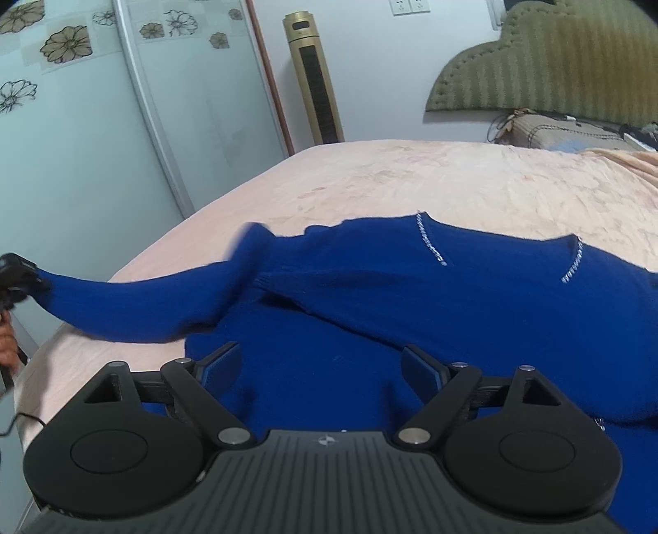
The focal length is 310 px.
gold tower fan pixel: (x=315, y=82)
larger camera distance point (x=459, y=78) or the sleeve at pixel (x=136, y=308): point (x=459, y=78)
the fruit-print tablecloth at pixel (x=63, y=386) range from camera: not in this picture
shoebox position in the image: no shoebox visible
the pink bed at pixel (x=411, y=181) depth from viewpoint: 468 millimetres
